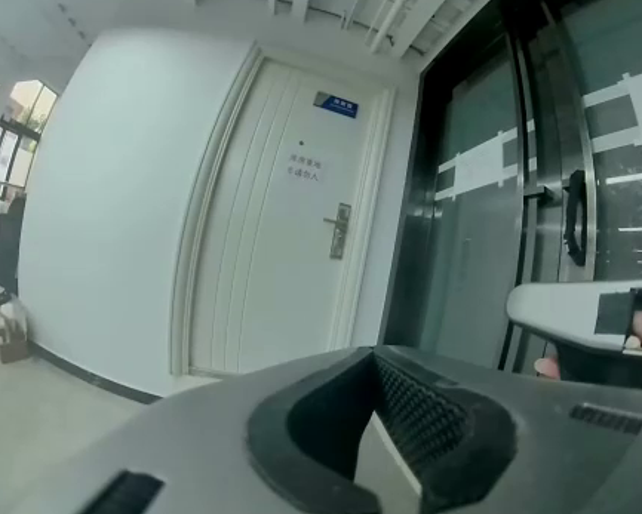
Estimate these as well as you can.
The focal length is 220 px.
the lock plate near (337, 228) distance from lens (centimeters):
134.1
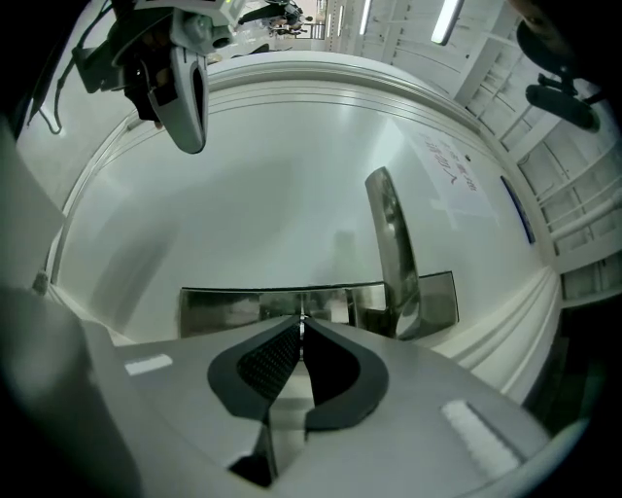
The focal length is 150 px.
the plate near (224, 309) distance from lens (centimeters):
12.6
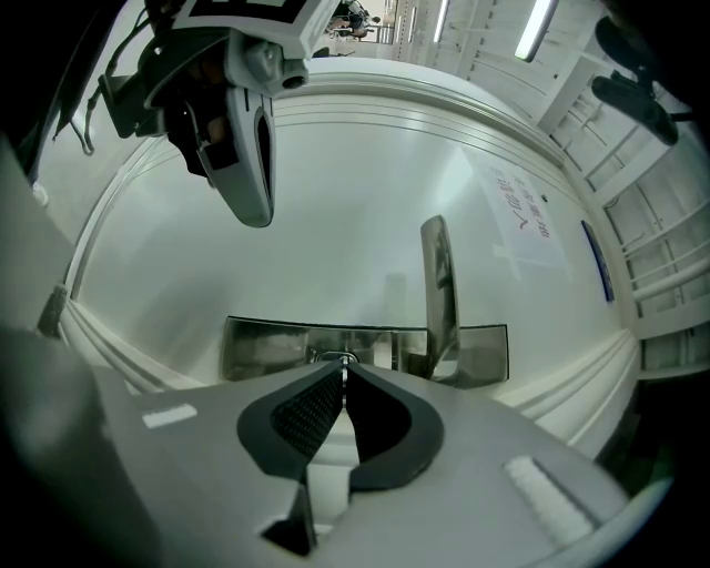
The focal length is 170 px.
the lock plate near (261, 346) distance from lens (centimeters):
15.0
